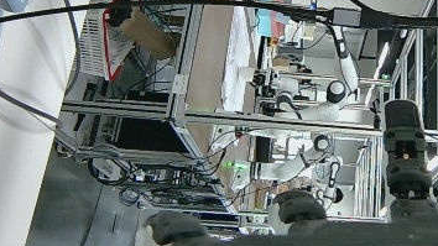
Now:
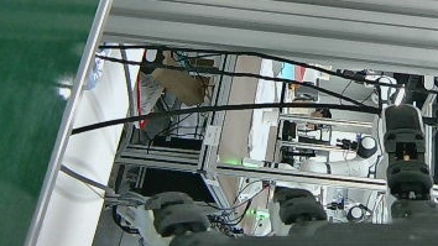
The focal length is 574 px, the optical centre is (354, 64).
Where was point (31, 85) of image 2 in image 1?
out of view
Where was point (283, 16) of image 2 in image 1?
out of view
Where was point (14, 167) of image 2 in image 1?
out of view
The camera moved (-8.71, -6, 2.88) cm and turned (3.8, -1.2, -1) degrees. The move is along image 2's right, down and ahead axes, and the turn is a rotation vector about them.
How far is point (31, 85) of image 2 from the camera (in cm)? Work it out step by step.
Same point in image 1: out of view, so can't triangulate
Depth by eye: about 25.1 cm
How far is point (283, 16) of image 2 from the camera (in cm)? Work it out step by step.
Same point in image 1: out of view, so can't triangulate
Depth by eye: about 47.3 cm
